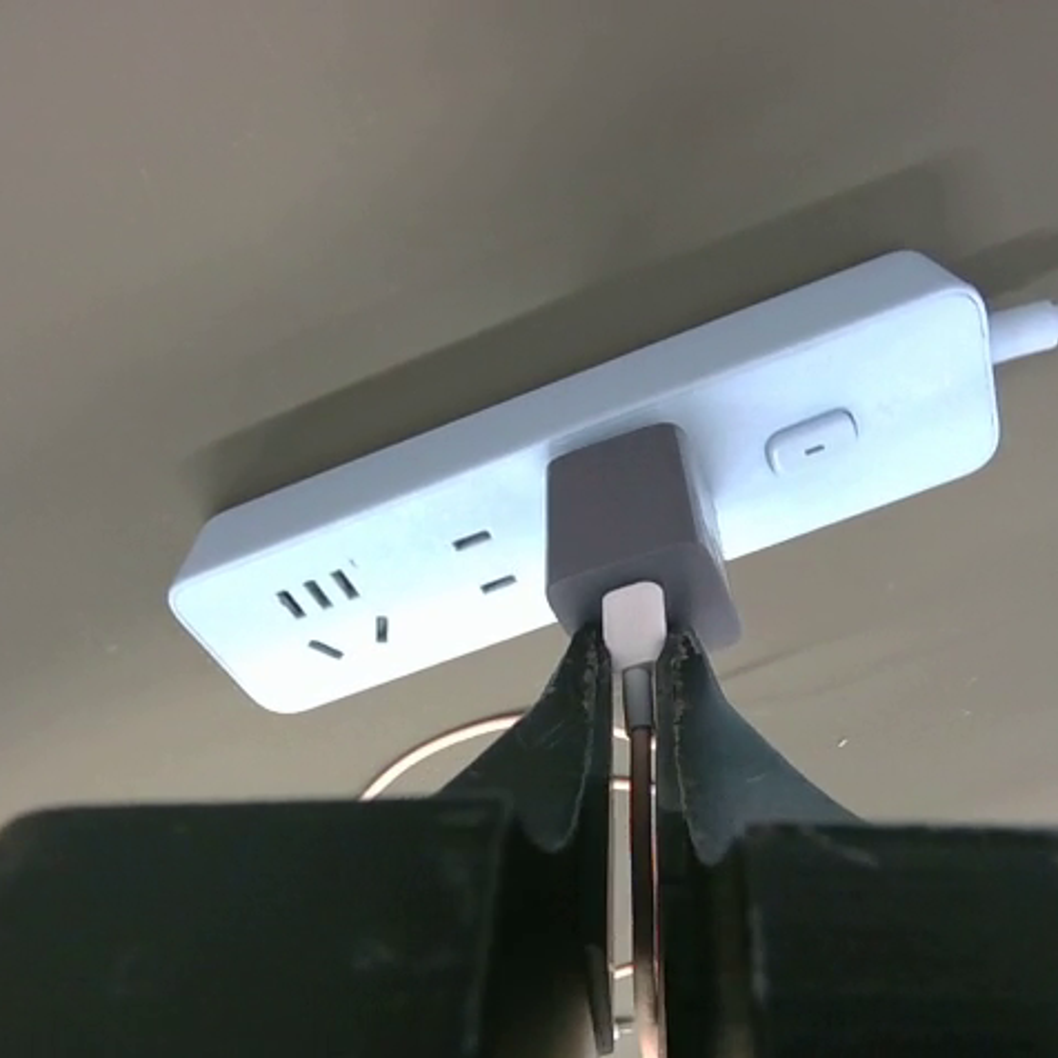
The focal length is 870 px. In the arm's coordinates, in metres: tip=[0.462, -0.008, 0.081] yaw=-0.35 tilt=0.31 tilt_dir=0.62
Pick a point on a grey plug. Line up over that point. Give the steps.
Grey plug: at (621, 501)
Going straight down, the gripper lands at: (589, 459)
Error right in the image ~ 0.000 m
Error up in the image ~ 0.021 m (measured in the arm's xy plane; from this camera angle, the point appears below the landing spot)
Image right, in the arm's axes = (cos(yaw), sin(yaw)) = (cos(-0.35), sin(-0.35)) = (0.939, -0.343)
Image up, in the arm's axes = (-sin(yaw), cos(yaw)) = (0.343, 0.939)
Move = error right * image right + error up * image up = 0.000 * (0.939, -0.343) + 0.021 * (0.343, 0.939) = (0.007, 0.020) m
Target = tip + move = (0.462, -0.008) + (0.007, 0.020) = (0.469, 0.012) m
Length of the move = sqrt(0.007**2 + 0.020**2) = 0.021 m
Lined up before moving (within 0.02 m)? 0.021 >= 0.02, so no
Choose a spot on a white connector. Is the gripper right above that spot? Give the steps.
White connector: at (639, 610)
Going straight down, the gripper lands at: (589, 459)
Error right in the image ~ -0.001 m
Error up in the image ~ 0.015 m (measured in the arm's xy plane; from this camera angle, the point appears below the landing spot)
Image right, in the arm's axes = (cos(yaw), sin(yaw)) = (cos(-0.35), sin(-0.35)) = (0.939, -0.343)
Image up, in the arm's axes = (-sin(yaw), cos(yaw)) = (0.343, 0.939)
Move = error right * image right + error up * image up = -0.001 * (0.939, -0.343) + 0.015 * (0.343, 0.939) = (0.004, 0.014) m
Target = tip + move = (0.462, -0.008) + (0.004, 0.014) = (0.466, 0.006) m
Length of the move = sqrt(0.004**2 + 0.014**2) = 0.015 m
Lined up (within 0.02 m)? 0.015 < 0.02, so yes
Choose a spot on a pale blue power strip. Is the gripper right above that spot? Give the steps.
Pale blue power strip: at (865, 378)
Going straight down, the gripper lands at: (589, 459)
Error right in the image ~ 0.051 m
Error up in the image ~ 0.030 m
Image right, in the arm's axes = (cos(yaw), sin(yaw)) = (cos(-0.35), sin(-0.35)) = (0.939, -0.343)
Image up, in the arm's axes = (-sin(yaw), cos(yaw)) = (0.343, 0.939)
Move = error right * image right + error up * image up = 0.051 * (0.939, -0.343) + 0.030 * (0.343, 0.939) = (0.058, 0.011) m
Target = tip + move = (0.462, -0.008) + (0.058, 0.011) = (0.520, 0.003) m
Length of the move = sqrt(0.058**2 + 0.011**2) = 0.059 m
Lined up (within 0.02 m)? 0.059 >= 0.02, so no
